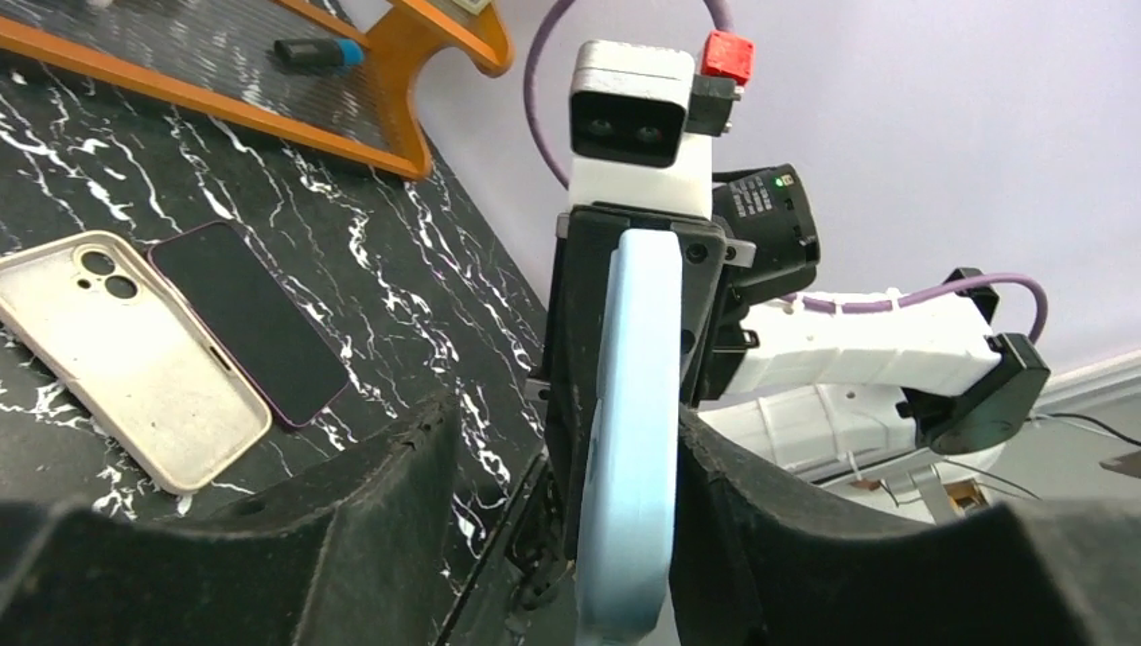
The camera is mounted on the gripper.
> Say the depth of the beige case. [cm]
It's 32.3 centimeters away.
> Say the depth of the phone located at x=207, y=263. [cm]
It's 38.4 centimeters away.
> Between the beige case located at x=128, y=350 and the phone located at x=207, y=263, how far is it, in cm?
It comes to 8.4 centimeters.
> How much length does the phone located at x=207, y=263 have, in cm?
14.7 centimeters or so.
